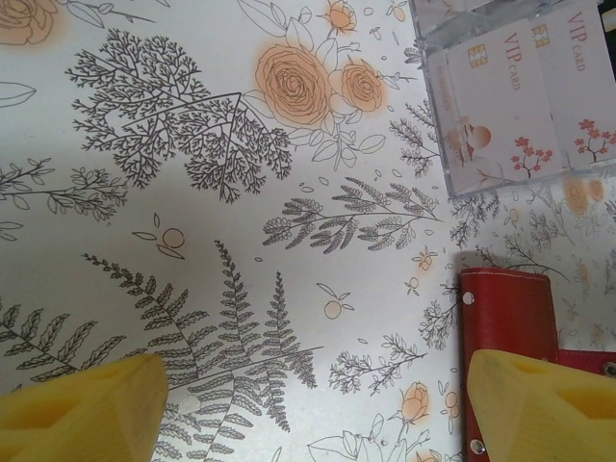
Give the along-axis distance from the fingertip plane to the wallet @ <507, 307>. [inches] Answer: 3.6 inches.
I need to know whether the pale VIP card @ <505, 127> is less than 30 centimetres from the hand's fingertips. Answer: Yes.
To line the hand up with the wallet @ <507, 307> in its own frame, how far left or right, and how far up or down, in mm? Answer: 102 millimetres to the right, 50 millimetres down.
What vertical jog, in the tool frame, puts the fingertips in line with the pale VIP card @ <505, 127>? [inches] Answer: 1.3 inches up.
